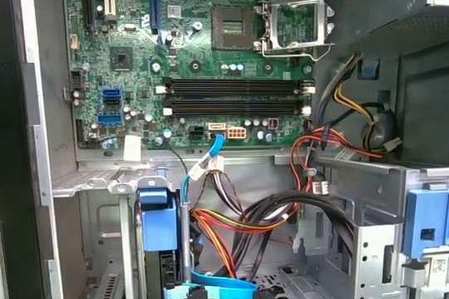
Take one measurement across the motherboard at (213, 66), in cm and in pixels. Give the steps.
Actual span ≈ 24.4 cm
Opposite edges: (70, 66), (311, 66)
Span in the image = 311 - 70 = 241 px
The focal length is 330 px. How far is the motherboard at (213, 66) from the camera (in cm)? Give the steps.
Depth = focal length * actual span / span in the image = 330 * 24.4 / 241 = 33.4 cm
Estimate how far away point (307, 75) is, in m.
0.348
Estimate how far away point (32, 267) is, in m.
0.183
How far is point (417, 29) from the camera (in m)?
0.258
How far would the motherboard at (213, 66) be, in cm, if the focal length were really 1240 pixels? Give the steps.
Depth = focal length * actual span / span in the image = 1240 * 24.4 / 241 = 125.5 cm
